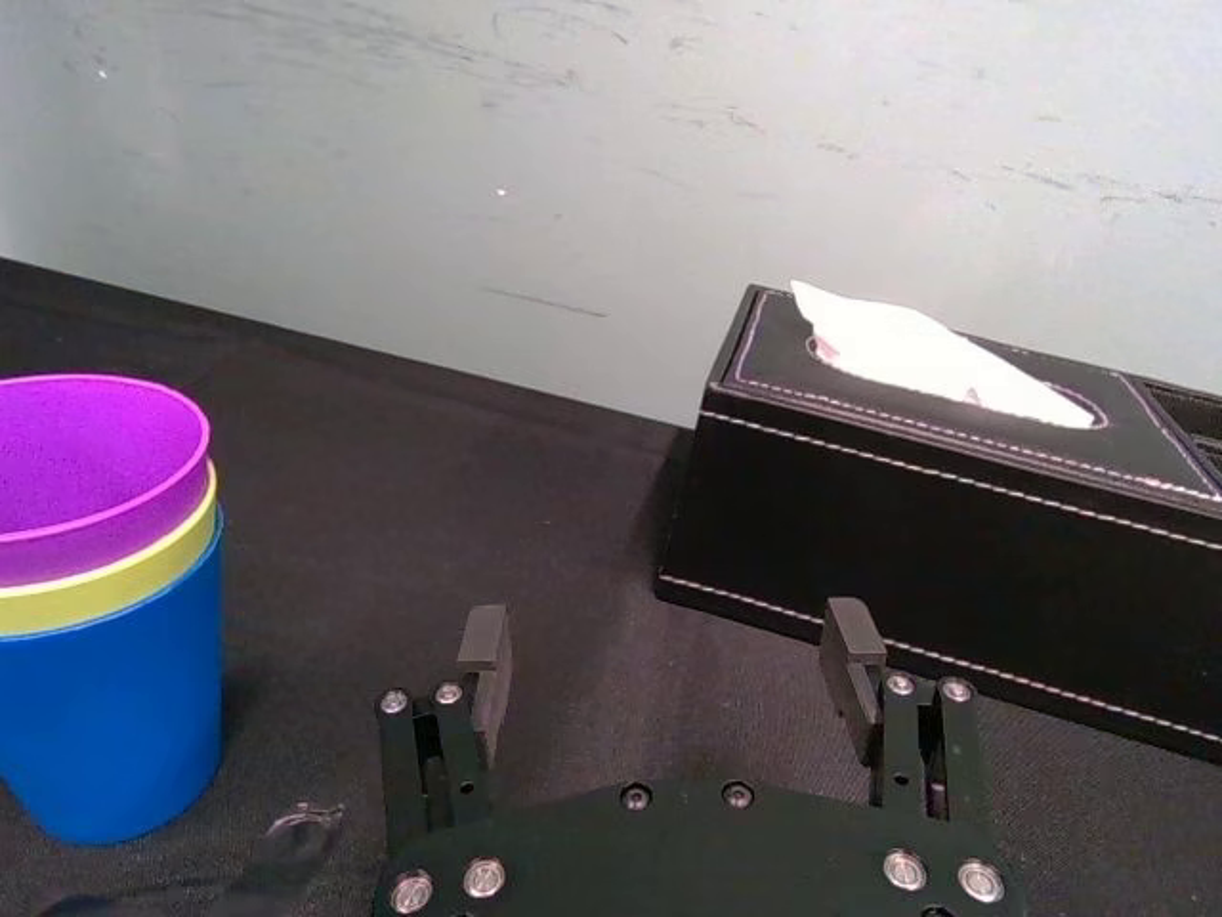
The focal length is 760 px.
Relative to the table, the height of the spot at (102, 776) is 35 mm.
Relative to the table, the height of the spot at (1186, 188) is 149 mm.
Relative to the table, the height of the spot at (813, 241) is 58 mm.
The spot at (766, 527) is 47 mm above the table.
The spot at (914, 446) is 93 mm above the table.
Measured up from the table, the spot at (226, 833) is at 0 mm.
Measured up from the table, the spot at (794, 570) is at 32 mm.
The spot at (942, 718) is 101 mm above the table.
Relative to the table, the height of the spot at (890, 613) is 25 mm.
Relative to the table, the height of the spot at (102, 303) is 0 mm.
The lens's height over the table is 198 mm.
